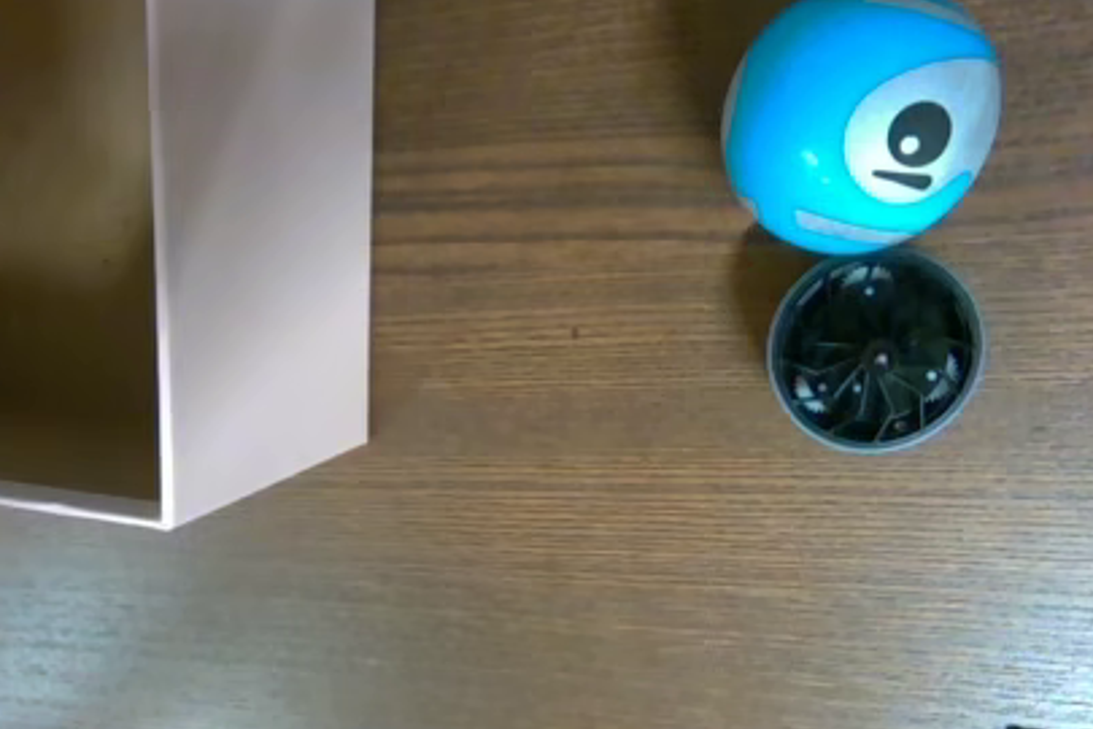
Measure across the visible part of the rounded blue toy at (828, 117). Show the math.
True size ≈ 5.7 cm
Edge pixels: (724, 117), (997, 117)
Size in the image = 997 − 724 = 273 px
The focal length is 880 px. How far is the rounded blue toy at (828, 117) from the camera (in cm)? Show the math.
Depth = focal length × true size / size in the image = 880 × 5.7 / 273 = 18.4 cm
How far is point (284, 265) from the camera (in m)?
0.228
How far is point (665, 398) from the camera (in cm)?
26.3
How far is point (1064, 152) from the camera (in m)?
0.223
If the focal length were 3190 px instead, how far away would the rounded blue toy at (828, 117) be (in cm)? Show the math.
Depth = focal length × true size / size in the image = 3190 × 5.7 / 273 = 66.6 cm
